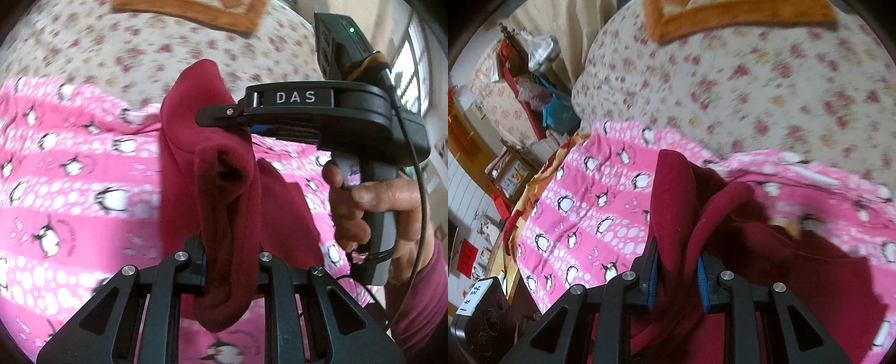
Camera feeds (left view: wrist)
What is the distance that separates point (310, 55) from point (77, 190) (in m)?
0.752

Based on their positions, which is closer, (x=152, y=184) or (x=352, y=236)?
(x=352, y=236)

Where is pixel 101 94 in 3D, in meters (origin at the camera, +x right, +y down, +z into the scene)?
(-0.246, -0.182, 0.254)

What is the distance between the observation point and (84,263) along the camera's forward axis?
0.445 ft

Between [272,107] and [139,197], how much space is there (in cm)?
22.0

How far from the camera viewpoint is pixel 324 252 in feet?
0.936

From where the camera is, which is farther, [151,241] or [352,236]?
[151,241]

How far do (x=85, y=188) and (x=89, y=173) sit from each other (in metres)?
0.035

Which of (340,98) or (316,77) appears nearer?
(340,98)

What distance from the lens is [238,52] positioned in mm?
367

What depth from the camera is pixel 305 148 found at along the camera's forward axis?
1.697 feet

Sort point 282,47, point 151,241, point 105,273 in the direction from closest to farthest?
point 105,273 < point 151,241 < point 282,47

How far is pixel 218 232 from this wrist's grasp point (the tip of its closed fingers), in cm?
4.0

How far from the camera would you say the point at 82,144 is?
10.16 inches

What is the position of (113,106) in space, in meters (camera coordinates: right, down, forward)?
(-0.214, -0.154, 0.269)

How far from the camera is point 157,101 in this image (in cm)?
34.4

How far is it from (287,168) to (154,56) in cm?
46.1

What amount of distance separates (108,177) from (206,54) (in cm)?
36.3

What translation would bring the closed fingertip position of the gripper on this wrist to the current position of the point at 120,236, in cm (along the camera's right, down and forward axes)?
(-12.4, 3.0, 5.1)

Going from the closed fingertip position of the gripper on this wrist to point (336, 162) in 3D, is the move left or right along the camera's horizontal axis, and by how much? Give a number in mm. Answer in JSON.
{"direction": "right", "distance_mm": 74}

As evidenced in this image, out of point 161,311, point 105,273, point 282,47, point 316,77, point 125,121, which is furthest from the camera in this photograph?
point 316,77

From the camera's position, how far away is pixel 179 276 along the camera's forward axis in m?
0.070

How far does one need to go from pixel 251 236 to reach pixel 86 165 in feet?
0.965

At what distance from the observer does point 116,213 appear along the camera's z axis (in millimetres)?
198

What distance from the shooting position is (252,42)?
360 mm

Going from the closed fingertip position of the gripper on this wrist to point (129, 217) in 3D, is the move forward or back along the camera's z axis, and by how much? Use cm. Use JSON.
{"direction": "forward", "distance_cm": 7.2}

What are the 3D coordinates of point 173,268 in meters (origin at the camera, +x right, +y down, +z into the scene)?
(-0.022, 0.039, 0.070)
